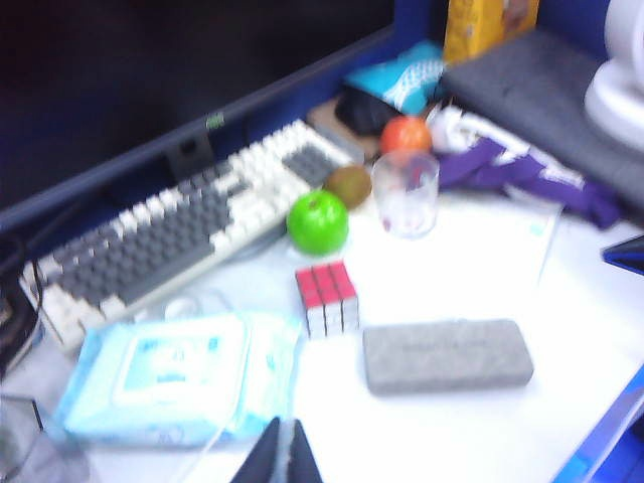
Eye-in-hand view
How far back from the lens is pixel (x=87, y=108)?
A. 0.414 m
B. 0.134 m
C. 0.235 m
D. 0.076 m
A.
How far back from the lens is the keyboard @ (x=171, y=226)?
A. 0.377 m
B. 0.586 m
B.
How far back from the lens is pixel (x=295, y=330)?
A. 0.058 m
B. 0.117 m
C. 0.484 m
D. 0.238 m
C.
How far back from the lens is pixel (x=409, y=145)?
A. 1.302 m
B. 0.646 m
B.
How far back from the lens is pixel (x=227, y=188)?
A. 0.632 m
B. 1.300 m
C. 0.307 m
A.
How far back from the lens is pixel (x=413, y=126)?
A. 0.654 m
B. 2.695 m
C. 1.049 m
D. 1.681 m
A.
